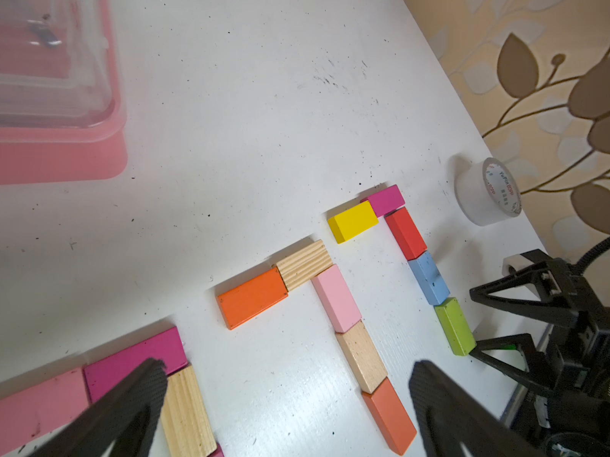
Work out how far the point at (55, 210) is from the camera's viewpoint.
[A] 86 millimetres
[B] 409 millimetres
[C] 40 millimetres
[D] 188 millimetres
D
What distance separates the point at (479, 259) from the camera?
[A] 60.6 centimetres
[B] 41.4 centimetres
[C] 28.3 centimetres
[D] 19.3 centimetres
B
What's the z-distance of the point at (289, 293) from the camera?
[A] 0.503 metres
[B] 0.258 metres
B
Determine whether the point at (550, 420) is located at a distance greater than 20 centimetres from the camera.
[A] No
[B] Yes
B
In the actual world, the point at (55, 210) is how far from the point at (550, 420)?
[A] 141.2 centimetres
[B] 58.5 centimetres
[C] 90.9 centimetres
B
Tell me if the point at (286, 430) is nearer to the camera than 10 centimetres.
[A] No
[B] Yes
A
